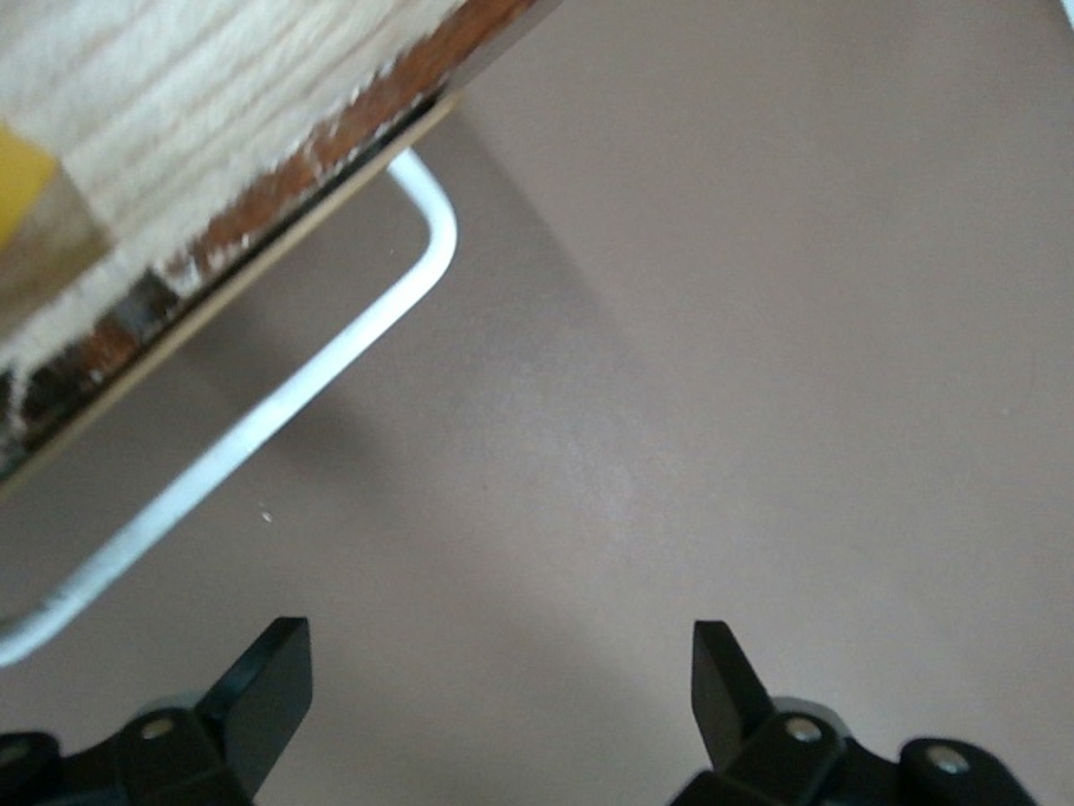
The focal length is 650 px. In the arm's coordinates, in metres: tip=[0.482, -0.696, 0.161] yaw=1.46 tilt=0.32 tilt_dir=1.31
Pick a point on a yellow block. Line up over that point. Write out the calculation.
Yellow block: at (27, 168)
Spot straight below the gripper: (414, 494)
Gap right in the picture ≈ -0.104 m
Gap up in the picture ≈ 0.124 m
Picture right, in the arm's axes = (cos(yaw), sin(yaw)) = (cos(1.46), sin(1.46)) = (0.111, 0.994)
Picture up, in the arm's axes = (-sin(yaw), cos(yaw)) = (-0.994, 0.111)
Move = gap right · picture right + gap up · picture up = -0.104 · (0.111, 0.994) + 0.124 · (-0.994, 0.111) = (-0.135, -0.090) m
New position = tip + move = (0.482, -0.696) + (-0.135, -0.090) = (0.347, -0.786) m
Distance to move = √((-0.135)² + (-0.090)²) = 0.162 m
Lined up before the move (within 0.02 m)? 0.162 ≥ 0.02, so no
